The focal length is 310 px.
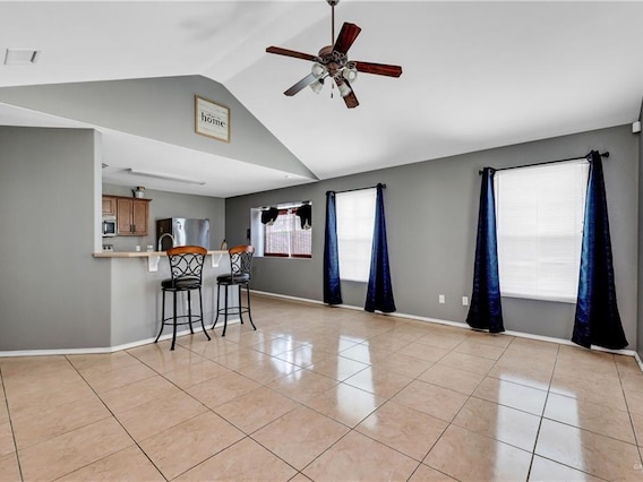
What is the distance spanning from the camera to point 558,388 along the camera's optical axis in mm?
2406

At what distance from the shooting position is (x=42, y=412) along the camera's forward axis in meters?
2.25

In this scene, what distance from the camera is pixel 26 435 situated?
1994mm

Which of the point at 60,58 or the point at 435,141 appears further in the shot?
the point at 435,141

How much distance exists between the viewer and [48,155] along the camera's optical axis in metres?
3.32

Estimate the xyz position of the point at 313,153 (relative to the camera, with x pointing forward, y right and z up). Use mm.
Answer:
(4958, -122, 1404)

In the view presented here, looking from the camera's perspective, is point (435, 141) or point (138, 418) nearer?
point (138, 418)

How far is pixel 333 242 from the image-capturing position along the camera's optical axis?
5589 mm

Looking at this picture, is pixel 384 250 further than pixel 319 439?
Yes

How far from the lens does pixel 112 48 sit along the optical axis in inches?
99.6

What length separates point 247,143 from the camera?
14.7ft

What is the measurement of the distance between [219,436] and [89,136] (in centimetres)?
322

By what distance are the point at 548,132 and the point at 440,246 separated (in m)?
1.85

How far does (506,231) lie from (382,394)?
8.87 ft

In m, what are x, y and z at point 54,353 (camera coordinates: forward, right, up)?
(3.36, -2.76, -1.17)

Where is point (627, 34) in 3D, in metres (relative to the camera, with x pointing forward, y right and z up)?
(2.26, 2.36, 1.59)

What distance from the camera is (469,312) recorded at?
4.02m

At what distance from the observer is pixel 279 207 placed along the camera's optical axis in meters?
6.88

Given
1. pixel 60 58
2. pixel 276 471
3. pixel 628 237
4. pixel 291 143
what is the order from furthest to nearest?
pixel 291 143
pixel 628 237
pixel 60 58
pixel 276 471

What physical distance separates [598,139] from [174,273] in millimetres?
5146

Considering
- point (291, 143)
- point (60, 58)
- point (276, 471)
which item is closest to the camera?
point (276, 471)

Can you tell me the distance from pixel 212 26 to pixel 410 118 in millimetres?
2284

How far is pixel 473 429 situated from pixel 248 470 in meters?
1.37
